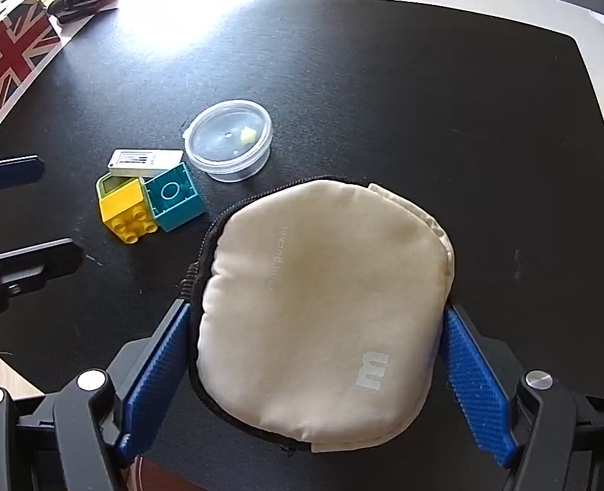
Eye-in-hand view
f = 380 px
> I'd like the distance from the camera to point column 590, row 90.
24.7 cm.
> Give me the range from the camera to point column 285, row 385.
10.1 cm.
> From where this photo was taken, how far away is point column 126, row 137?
28.7 cm.
